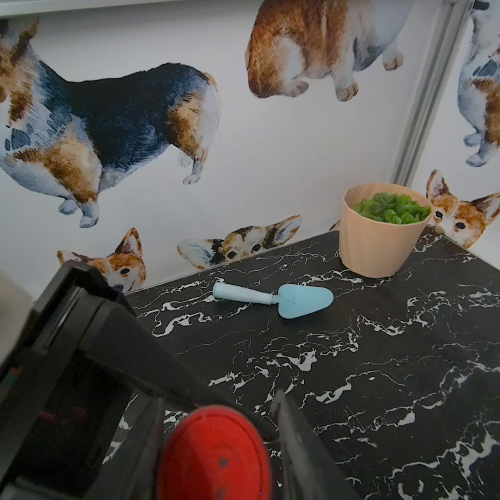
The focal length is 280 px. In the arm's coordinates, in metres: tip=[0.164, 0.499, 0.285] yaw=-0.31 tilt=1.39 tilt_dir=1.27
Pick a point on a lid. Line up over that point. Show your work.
Lid: at (213, 455)
Where the gripper would land: (225, 413)
Gap right in the image: about -0.002 m
Gap up in the image: about -0.015 m
Image right, in the arm's axes = (cos(yaw), sin(yaw)) = (cos(-0.31), sin(-0.31)) = (0.952, -0.305)
Image up, in the arm's axes = (-sin(yaw), cos(yaw)) = (0.305, 0.952)
Move = gap right * image right + gap up * image up = -0.002 * (0.952, -0.305) + (-0.015) * (0.305, 0.952) = (-0.006, -0.014) m
Goal = tip + move = (0.164, 0.499) + (-0.006, -0.014) = (0.158, 0.485) m
Length of the move = sqrt((-0.006)^2 + (-0.014)^2) = 0.015 m
Already lined up (within 0.02 m)? 0.015 < 0.02, so yes
